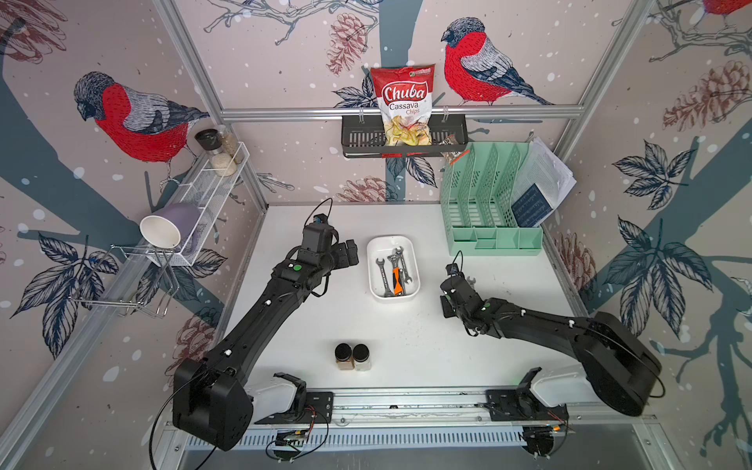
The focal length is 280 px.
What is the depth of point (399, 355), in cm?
83.4
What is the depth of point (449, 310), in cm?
81.1
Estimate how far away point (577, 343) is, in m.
0.453
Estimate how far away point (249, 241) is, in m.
1.178
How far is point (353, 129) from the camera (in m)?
0.962
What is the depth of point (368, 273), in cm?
93.7
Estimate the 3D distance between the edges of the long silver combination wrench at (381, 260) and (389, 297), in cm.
14.2
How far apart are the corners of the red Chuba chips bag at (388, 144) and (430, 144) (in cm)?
13.4
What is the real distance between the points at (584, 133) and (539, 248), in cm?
42.2
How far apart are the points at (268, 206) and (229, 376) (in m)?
0.958
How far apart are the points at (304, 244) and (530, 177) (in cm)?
88.5
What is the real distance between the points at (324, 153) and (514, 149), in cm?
72.1
